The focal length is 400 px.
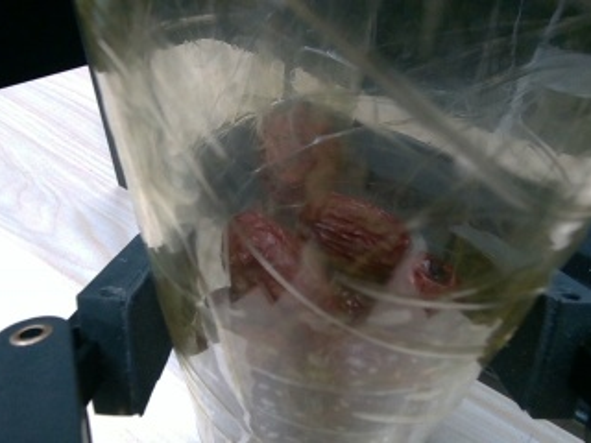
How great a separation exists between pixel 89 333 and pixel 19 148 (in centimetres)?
33.1

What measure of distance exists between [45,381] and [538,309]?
7.9 centimetres

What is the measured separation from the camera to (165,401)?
0.178 metres

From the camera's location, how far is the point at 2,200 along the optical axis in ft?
0.895

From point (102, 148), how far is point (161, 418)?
0.240 metres

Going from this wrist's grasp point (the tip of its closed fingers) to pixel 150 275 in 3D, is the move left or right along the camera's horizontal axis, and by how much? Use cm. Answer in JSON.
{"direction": "left", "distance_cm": 3.3}

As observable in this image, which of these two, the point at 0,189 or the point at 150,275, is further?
the point at 0,189

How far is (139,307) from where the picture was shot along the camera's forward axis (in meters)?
0.071

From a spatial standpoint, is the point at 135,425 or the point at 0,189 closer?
the point at 135,425

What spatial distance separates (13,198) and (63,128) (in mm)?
103

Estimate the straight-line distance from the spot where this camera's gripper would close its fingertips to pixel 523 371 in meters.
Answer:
0.057

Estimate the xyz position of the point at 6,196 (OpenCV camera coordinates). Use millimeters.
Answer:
(-206, -18, 277)

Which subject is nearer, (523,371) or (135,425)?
(523,371)

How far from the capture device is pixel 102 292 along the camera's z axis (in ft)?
0.221

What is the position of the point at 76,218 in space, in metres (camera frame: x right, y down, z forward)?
(-0.147, -0.002, 0.264)

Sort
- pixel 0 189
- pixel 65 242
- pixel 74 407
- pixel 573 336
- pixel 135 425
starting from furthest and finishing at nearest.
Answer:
pixel 0 189 → pixel 65 242 → pixel 135 425 → pixel 573 336 → pixel 74 407

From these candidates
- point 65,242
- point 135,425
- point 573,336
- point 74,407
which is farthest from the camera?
point 65,242

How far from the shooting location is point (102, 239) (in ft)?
0.827

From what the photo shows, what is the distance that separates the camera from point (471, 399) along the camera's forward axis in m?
0.193

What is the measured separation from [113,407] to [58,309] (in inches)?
6.70

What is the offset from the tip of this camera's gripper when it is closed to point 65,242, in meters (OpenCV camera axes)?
(-0.150, 0.007, 0.134)

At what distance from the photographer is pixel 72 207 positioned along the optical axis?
27.2 cm

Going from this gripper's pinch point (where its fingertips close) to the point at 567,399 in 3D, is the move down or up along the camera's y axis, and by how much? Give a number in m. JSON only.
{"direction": "down", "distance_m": 0.025}

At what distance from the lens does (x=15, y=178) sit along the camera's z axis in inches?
11.54

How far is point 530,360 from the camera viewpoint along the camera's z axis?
0.073 metres

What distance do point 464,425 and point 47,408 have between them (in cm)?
18.7

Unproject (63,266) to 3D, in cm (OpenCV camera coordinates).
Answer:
(-13.8, 2.7, 23.2)
